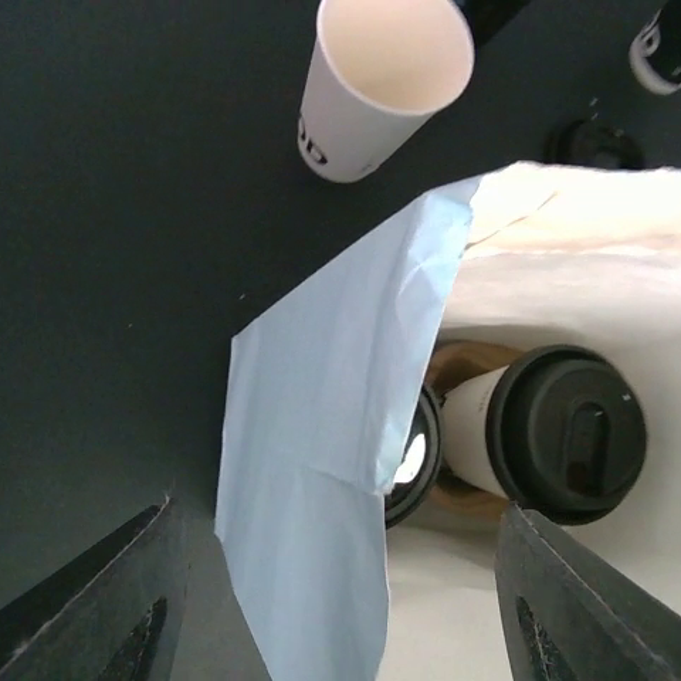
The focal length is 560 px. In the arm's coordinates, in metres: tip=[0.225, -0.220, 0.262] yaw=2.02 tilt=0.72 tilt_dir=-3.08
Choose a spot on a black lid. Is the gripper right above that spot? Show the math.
Black lid: at (568, 439)
Going straight down, the gripper lands at: (303, 520)
Error right in the image ≈ 0.149 m
Error up in the image ≈ 0.024 m
Image right, in the arm's axes = (cos(yaw), sin(yaw)) = (cos(2.02), sin(2.02)) = (-0.434, 0.901)
Image up, in the arm's axes = (-sin(yaw), cos(yaw)) = (-0.901, -0.434)
Move = error right × image right + error up × image up = 0.149 × (-0.434, 0.901) + 0.024 × (-0.901, -0.434) = (-0.086, 0.124) m
Target = tip + move = (0.225, -0.220) + (-0.086, 0.124) = (0.139, -0.096) m
Length of the move = √((-0.086)² + 0.124²) = 0.151 m
Lined up (within 0.02 m)? 0.151 ≥ 0.02, so no
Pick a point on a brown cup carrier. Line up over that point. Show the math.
Brown cup carrier: at (460, 361)
Going straight down, the gripper lands at: (303, 520)
Error right in the image ≈ 0.127 m
Error up in the image ≈ 0.070 m
Image right, in the arm's axes = (cos(yaw), sin(yaw)) = (cos(2.02), sin(2.02)) = (-0.434, 0.901)
Image up, in the arm's axes = (-sin(yaw), cos(yaw)) = (-0.901, -0.434)
Move = error right × image right + error up × image up = 0.127 × (-0.434, 0.901) + 0.070 × (-0.901, -0.434) = (-0.118, 0.084) m
Target = tip + move = (0.225, -0.220) + (-0.118, 0.084) = (0.107, -0.136) m
Length of the move = √((-0.118)² + 0.084²) = 0.145 m
Lined up already (within 0.02 m)? 0.145 ≥ 0.02, so no
